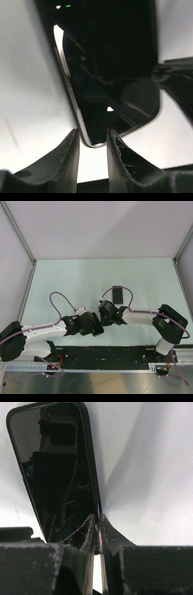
> Still short of the glossy black silver-rimmed slab located at x=110, y=59 after the jaws advance 8 cm straight ahead? (Y/N)
N
